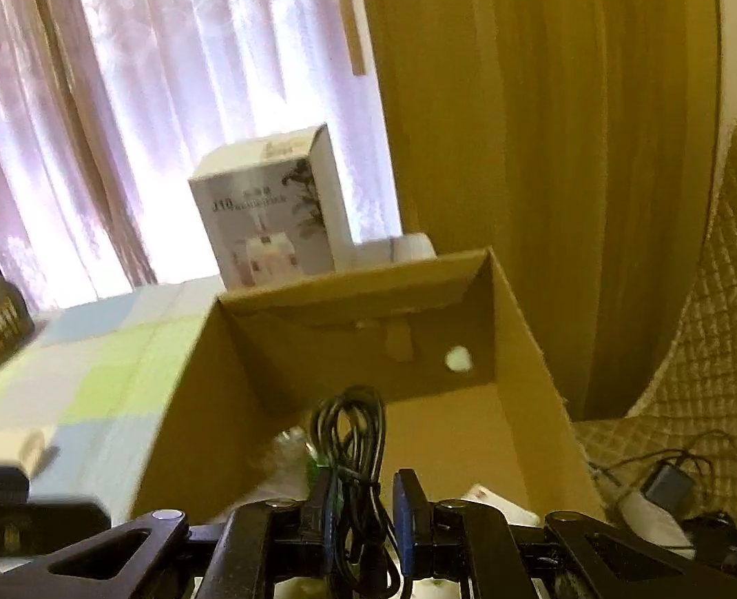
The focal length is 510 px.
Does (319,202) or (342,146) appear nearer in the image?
(319,202)

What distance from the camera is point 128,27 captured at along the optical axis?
1.217m

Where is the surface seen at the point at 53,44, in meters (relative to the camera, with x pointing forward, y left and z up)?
(1.155, 0.894, 0.766)

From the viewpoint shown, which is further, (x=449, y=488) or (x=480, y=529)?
(x=449, y=488)

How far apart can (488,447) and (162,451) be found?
0.777ft

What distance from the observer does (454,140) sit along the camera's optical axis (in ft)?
2.068

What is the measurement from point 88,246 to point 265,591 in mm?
1702

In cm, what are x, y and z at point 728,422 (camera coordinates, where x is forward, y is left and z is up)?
(56.3, -49.1, -15.3)

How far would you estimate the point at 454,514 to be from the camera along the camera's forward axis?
0.306 ft

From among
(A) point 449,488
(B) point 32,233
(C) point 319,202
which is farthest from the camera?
(B) point 32,233

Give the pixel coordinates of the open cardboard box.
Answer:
(512, 322)

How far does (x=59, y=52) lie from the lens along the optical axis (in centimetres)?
117.1

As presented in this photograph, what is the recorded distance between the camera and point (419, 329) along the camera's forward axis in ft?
1.288

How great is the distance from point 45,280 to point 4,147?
49.8cm

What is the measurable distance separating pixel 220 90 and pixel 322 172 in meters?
1.012

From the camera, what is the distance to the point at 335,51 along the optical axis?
128.4cm

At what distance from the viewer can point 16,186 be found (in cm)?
137.1

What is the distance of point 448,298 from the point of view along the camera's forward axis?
0.377m
